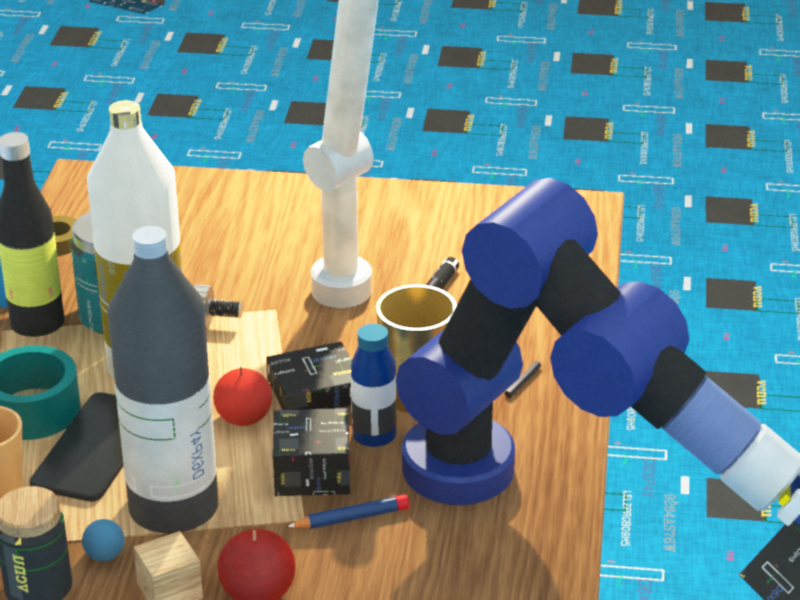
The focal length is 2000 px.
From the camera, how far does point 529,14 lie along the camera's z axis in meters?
4.498

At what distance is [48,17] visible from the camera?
4.498 metres

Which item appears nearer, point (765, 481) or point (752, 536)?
point (765, 481)

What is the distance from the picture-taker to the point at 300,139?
13.234 feet

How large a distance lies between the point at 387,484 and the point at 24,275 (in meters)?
0.472

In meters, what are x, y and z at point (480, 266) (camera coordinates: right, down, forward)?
(0.071, -0.030, 1.772)

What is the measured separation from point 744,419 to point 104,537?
23.68 inches

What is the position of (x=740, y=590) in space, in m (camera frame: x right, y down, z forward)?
(0.499, 0.426, 2.926)

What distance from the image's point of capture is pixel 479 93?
164.99 inches

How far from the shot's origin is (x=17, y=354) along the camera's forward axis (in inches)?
81.76

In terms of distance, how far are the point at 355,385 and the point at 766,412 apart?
144.3 centimetres

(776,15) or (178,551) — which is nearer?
(178,551)

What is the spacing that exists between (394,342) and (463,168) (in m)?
1.935

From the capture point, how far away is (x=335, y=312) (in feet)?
7.297

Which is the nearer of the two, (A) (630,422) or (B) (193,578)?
(B) (193,578)

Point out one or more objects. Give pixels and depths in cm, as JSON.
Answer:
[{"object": "bottle", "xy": [373, 388], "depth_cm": 198.3}, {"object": "jar", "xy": [33, 546], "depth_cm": 178.2}]

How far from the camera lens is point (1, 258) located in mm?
2146

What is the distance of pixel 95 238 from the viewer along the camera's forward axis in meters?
2.030
